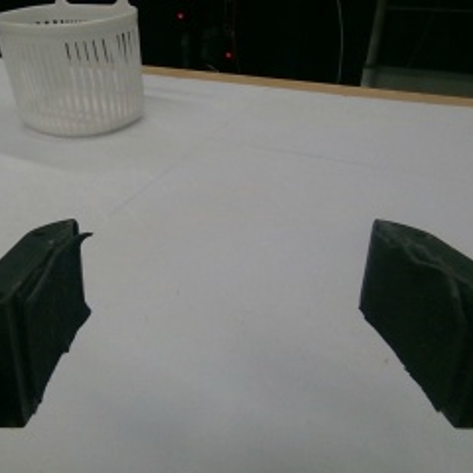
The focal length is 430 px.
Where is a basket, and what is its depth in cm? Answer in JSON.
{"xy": [67, 44], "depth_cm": 32.8}
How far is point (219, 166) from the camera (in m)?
0.322
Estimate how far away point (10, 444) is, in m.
0.153
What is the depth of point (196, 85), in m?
0.491
